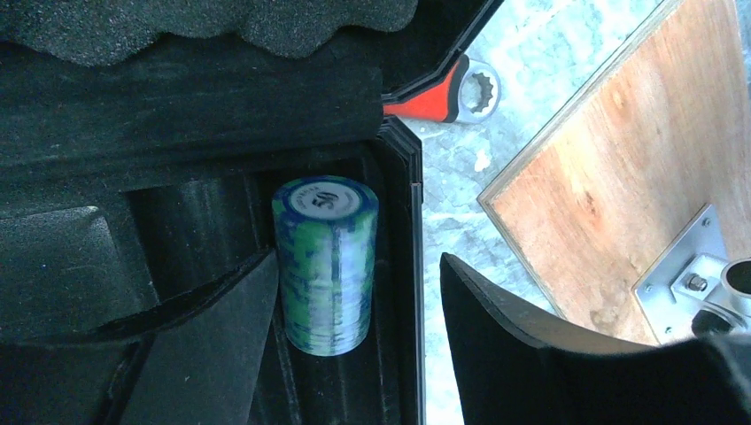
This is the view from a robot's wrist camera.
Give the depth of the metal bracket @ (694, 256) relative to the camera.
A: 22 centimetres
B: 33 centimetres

B

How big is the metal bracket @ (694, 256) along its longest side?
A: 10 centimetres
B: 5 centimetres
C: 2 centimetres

A

